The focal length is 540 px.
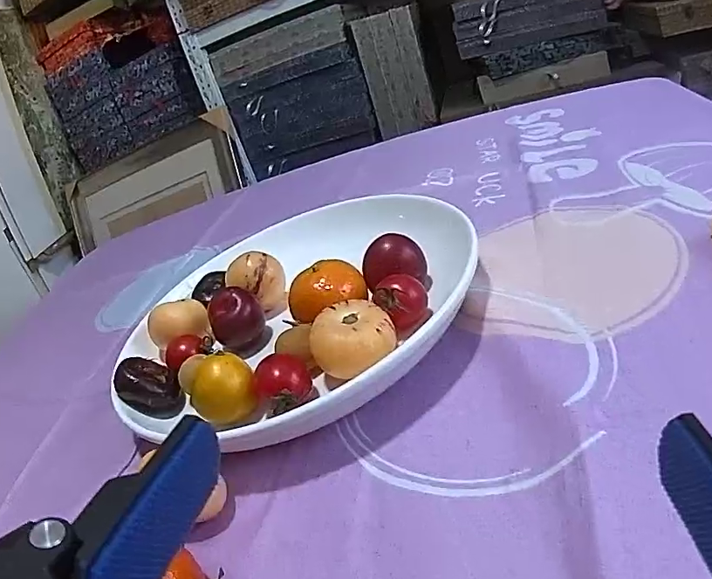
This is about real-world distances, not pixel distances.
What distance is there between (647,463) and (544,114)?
522 mm

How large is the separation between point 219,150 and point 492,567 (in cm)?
138.9

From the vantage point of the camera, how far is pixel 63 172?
1624 millimetres

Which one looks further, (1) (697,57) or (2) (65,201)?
(2) (65,201)

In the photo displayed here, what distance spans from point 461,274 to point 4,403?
481 millimetres

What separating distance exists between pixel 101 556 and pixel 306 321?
245 mm

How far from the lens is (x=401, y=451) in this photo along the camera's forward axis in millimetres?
240

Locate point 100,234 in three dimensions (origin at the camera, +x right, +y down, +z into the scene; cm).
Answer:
(-82.7, -16.7, 158.4)

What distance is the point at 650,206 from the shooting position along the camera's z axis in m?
0.338

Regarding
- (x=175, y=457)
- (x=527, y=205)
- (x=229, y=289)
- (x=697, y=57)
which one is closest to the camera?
(x=175, y=457)

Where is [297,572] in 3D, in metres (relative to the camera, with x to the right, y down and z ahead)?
(-0.028, 0.117, 0.202)

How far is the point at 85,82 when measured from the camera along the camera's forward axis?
1.525 meters

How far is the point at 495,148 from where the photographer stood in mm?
554

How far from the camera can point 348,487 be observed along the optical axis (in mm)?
233

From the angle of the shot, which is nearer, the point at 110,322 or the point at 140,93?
the point at 110,322

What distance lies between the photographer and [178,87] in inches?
58.24

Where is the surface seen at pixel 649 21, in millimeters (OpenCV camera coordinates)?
(696, -659, 1045)

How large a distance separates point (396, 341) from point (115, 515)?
0.221m

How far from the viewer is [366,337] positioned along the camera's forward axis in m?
0.263

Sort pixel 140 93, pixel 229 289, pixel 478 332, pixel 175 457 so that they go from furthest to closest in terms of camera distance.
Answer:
pixel 140 93
pixel 229 289
pixel 478 332
pixel 175 457

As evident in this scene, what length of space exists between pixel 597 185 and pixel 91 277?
0.670m

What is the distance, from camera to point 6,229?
140.2 centimetres
